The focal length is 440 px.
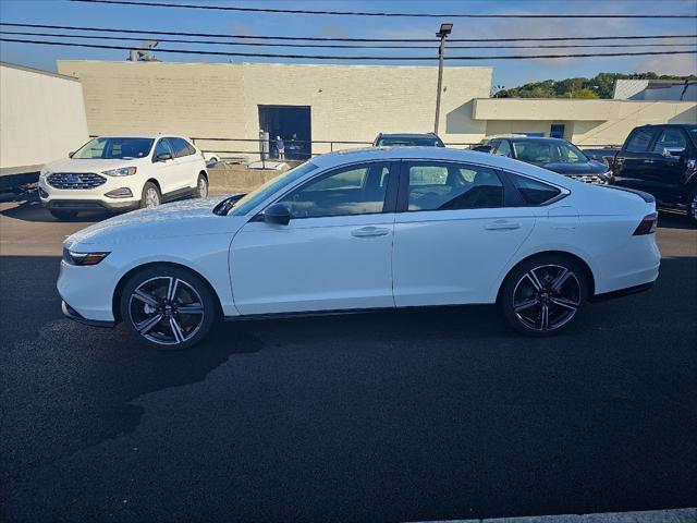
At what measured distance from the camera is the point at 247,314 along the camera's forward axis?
3652 millimetres

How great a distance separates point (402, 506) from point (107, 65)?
3602 cm

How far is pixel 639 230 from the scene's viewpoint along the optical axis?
3.80 meters

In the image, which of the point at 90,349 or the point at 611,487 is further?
the point at 90,349

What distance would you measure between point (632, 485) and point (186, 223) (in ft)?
11.3

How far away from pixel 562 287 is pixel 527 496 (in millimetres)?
2133

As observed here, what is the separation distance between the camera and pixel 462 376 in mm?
3309

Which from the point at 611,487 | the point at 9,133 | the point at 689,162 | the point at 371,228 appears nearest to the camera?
the point at 611,487

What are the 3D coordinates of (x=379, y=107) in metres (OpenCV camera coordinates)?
(2.28, -11.32, 32.16)

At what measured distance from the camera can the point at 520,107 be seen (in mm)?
32125

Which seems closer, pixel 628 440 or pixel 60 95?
pixel 628 440

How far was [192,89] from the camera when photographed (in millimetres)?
30859

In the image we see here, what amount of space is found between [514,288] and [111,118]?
114 ft

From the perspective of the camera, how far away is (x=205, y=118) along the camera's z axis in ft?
104

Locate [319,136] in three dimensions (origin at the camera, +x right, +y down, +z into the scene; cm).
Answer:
(-221, -955, 3350)

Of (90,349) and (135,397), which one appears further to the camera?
(90,349)

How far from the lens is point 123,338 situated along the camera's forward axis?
3.91 metres

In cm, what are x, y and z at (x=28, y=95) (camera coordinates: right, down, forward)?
(-808, -420, 1106)

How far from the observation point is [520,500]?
7.20 feet

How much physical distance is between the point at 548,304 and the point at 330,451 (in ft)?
7.88

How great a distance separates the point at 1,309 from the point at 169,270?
243 cm

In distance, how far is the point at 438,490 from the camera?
2254 mm

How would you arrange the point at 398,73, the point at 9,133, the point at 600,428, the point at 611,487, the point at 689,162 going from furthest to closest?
1. the point at 398,73
2. the point at 9,133
3. the point at 689,162
4. the point at 600,428
5. the point at 611,487
